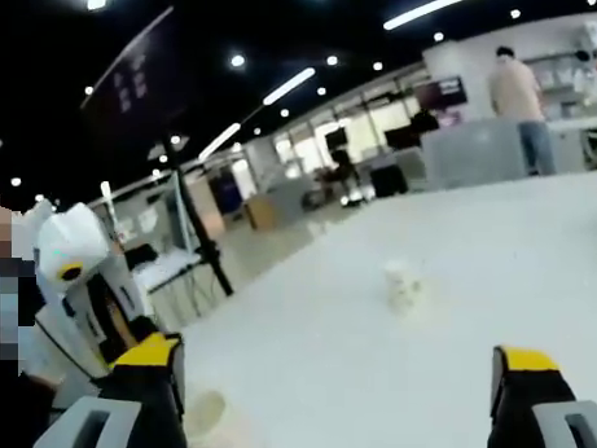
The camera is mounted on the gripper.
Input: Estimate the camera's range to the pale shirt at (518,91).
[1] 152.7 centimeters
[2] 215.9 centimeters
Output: 1
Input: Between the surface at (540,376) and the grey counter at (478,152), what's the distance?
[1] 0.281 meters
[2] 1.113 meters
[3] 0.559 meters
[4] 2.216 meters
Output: 2
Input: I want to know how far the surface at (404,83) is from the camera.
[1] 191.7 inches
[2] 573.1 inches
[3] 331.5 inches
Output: 1
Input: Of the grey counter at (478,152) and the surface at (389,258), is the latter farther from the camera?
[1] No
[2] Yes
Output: 1
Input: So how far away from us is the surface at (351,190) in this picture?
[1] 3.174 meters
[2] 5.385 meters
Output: 2
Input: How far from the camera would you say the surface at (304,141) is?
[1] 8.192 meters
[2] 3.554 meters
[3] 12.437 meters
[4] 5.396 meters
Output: 4
